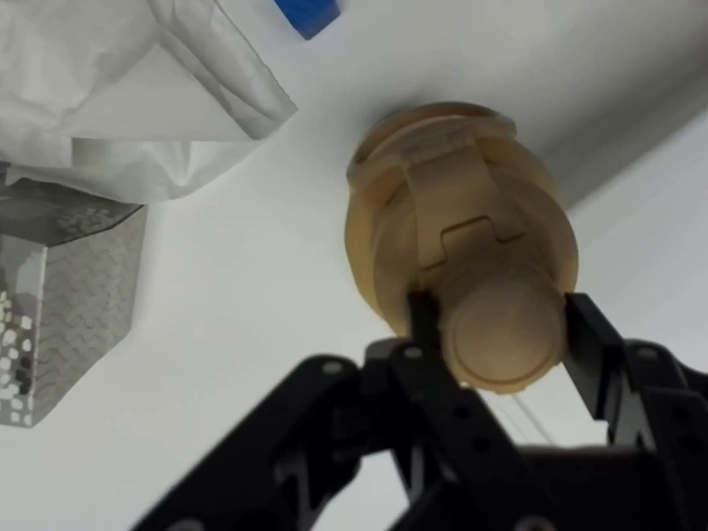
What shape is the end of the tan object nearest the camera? Round, like a disc
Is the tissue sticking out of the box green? No, the tissue is white.
Is pixel (x=217, y=372) in excess of 200 mm from the lens? Yes
What's the z-distance of the spot at pixel (x=504, y=346) from the camera (mm)? Around 148 mm
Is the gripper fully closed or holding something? It isn't fully closed; its jaws are around a tan object.
